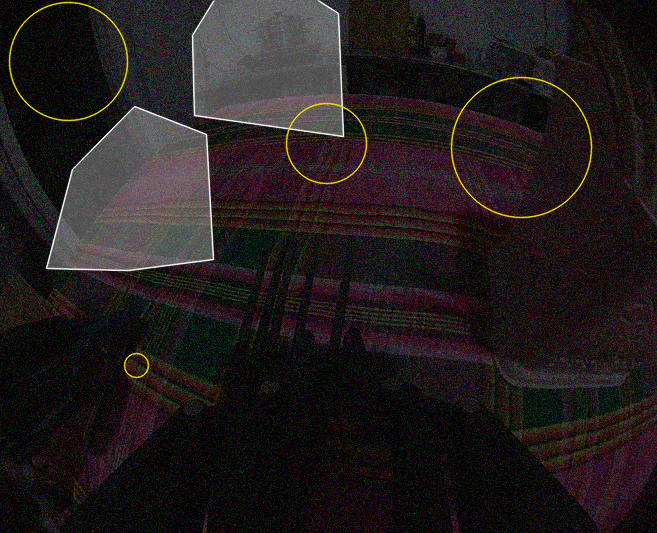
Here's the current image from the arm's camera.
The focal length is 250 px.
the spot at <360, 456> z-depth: 93 millimetres
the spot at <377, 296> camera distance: 139 millimetres
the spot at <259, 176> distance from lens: 223 millimetres
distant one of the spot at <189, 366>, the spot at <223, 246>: The spot at <223, 246>
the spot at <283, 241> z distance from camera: 171 millimetres
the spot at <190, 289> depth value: 157 millimetres
